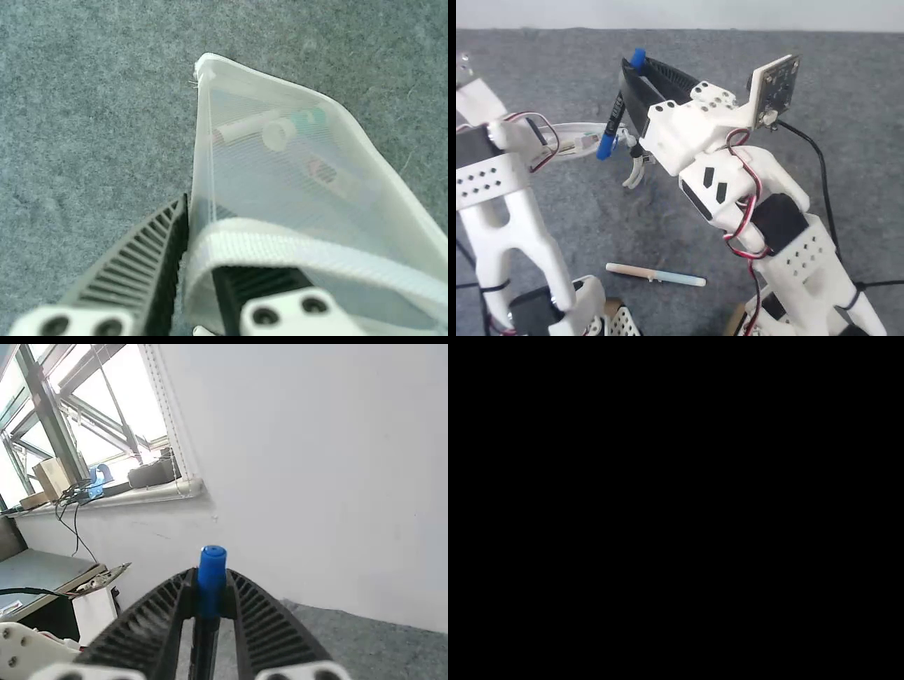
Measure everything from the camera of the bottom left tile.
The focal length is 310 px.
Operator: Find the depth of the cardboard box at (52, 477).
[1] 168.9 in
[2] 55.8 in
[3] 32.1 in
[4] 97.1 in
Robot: 2
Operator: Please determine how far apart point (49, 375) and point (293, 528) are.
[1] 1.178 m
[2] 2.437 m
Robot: 1
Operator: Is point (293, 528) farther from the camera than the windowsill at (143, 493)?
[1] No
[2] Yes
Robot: 1
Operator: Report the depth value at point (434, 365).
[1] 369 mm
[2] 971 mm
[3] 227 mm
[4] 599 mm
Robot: 1
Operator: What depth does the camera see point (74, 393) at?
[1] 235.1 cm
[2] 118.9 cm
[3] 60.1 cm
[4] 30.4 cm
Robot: 2
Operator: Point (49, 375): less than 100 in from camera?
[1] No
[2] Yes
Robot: 2
